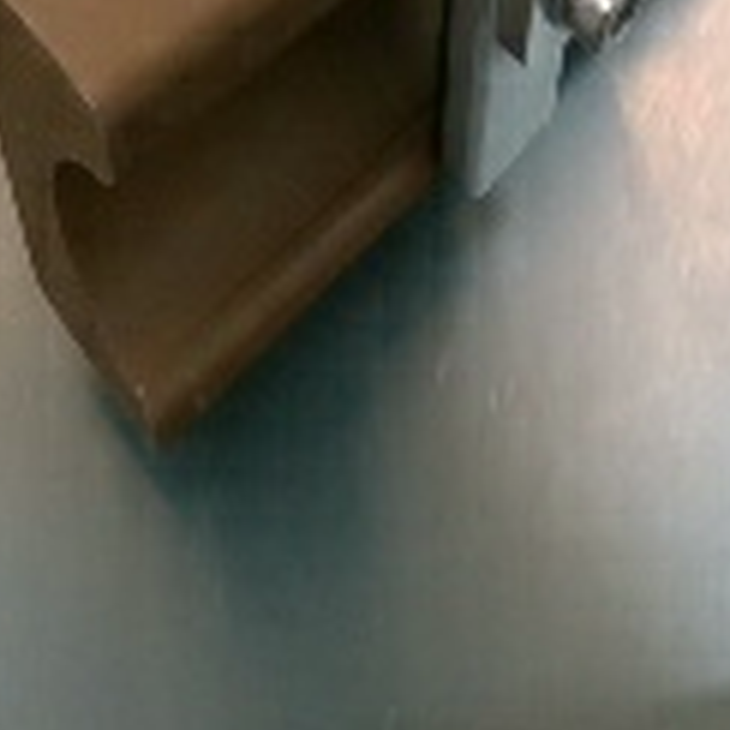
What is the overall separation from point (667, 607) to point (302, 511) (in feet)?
0.168

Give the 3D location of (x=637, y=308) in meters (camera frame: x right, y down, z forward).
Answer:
(0.044, -0.007, 0.151)

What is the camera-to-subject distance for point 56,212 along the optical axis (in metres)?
0.117

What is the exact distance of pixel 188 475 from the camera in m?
0.132

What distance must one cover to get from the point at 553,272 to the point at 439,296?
0.064 feet

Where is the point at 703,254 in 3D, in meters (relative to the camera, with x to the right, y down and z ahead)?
(0.057, -0.014, 0.156)

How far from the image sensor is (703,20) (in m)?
0.180

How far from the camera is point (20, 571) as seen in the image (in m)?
0.125

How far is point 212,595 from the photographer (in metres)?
0.126

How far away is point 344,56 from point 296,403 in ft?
0.128

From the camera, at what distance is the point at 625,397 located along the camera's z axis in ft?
0.473

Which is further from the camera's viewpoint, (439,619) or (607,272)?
(607,272)

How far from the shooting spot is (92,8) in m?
0.099

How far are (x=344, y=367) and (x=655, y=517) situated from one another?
0.048 meters

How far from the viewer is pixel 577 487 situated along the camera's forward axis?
13.7 cm

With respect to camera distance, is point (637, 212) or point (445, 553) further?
point (637, 212)

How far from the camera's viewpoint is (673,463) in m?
0.140

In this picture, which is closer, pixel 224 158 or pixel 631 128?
pixel 224 158

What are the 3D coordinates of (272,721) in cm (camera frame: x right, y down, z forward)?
(-1.2, 3.3, 12.1)
